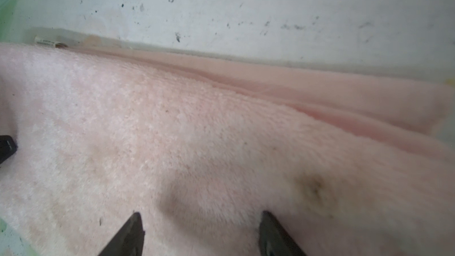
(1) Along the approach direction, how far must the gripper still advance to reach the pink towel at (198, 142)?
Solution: 2 cm
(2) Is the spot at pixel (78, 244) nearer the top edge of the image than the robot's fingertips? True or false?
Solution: False
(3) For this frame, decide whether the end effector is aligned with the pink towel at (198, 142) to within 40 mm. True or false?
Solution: True
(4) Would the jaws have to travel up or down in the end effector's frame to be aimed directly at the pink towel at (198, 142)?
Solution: Up
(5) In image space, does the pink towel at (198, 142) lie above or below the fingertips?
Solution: Above
